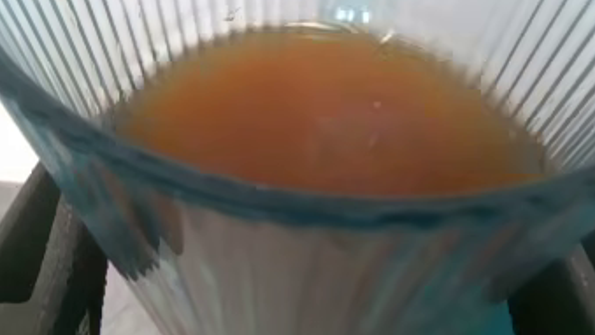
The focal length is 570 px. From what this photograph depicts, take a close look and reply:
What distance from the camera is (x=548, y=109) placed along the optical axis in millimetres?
113

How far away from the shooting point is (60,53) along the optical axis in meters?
0.094

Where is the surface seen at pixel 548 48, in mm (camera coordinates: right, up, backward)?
(48, 23, -113)

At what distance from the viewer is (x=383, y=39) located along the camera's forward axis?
0.455 ft

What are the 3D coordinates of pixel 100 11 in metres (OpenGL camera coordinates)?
(-0.038, 0.030, -0.106)

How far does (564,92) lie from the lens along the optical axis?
0.110 meters

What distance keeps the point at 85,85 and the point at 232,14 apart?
0.044m

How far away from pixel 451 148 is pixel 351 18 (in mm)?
41

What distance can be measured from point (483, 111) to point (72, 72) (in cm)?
8.5

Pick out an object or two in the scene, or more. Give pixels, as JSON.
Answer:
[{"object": "cup", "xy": [274, 274]}]

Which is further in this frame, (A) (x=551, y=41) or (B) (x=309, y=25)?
(B) (x=309, y=25)

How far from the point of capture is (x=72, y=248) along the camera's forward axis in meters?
0.084

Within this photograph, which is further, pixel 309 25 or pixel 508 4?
pixel 309 25

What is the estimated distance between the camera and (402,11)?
0.443 feet

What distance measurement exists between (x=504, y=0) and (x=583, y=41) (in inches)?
0.80

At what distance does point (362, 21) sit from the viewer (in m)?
0.139

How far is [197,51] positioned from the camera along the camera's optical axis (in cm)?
13.1
